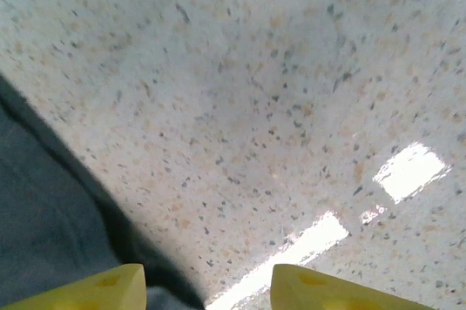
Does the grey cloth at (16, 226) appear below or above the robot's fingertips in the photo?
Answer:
In the photo, the grey cloth at (16, 226) is above the robot's fingertips.
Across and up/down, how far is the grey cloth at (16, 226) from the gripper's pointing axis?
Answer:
You'd move 9.2 cm left and 3.2 cm down.
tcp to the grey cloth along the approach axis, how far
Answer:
Close to 6.3 cm.
